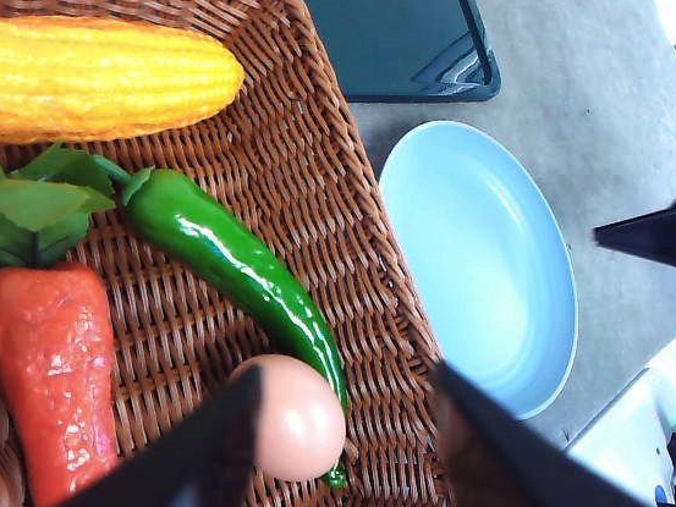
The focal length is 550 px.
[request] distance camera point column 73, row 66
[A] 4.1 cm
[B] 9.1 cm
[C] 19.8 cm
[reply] [C]
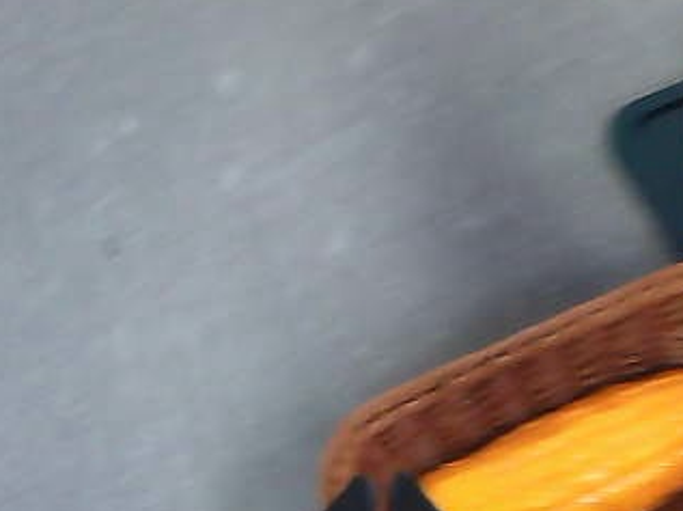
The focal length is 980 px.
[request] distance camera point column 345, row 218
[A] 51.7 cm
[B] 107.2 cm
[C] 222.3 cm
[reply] [A]
